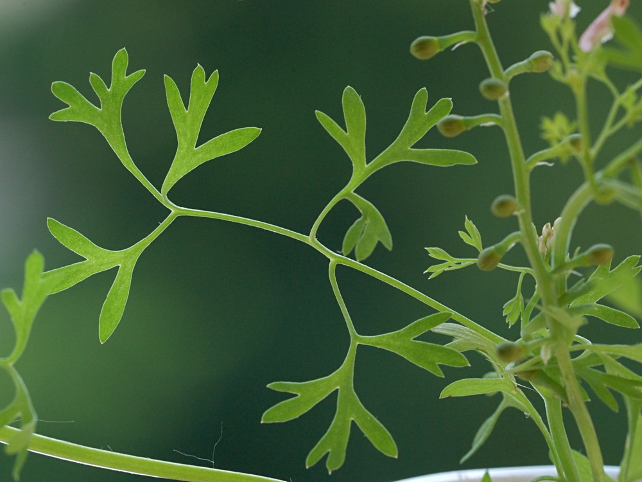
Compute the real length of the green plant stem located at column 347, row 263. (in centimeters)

About 3.1 centimeters

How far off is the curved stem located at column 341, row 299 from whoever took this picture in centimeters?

About 9.6 centimeters

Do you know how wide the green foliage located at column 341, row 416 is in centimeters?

About 1.2 centimeters

